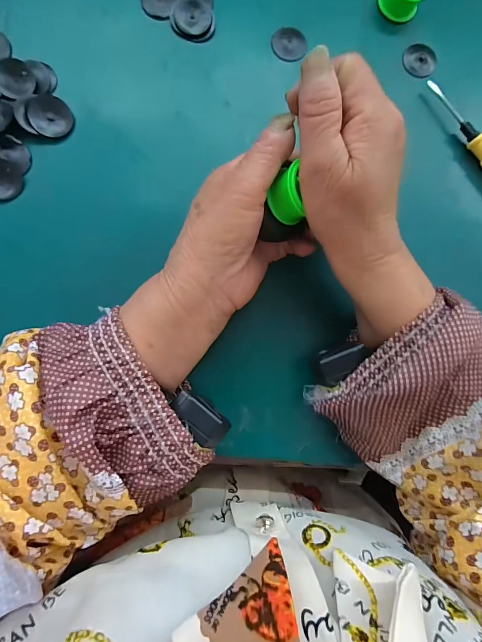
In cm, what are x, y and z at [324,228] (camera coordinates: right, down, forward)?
(4.6, -5.1, 19.2)

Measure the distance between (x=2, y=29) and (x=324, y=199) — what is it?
0.277m

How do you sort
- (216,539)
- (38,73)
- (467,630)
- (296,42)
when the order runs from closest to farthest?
(467,630), (216,539), (38,73), (296,42)

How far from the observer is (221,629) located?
0.145 meters

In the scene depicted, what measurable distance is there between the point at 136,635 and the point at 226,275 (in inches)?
6.59

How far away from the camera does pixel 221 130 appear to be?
10.45 inches

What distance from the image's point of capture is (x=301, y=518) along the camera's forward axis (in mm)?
216

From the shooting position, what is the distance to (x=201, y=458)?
18.8 cm

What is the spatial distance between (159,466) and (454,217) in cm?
32.0

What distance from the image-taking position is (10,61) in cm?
24.5

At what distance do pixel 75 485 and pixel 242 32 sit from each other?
335 mm

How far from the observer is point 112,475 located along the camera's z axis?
173 mm

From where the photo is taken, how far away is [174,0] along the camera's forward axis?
0.873 feet

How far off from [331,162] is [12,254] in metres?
0.223

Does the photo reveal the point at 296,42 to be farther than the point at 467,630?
Yes

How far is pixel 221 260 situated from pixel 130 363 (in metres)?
0.073

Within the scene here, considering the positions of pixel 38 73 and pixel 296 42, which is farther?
pixel 296 42

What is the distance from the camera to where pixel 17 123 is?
244 millimetres

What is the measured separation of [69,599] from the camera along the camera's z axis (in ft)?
0.535

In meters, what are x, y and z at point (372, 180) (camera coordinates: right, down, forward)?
(0.066, -0.071, 0.175)

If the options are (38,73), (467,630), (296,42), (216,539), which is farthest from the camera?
(296,42)

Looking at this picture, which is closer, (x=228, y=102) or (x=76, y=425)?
(x=76, y=425)

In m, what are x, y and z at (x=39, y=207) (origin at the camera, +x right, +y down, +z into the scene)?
(-0.146, -0.082, 0.252)
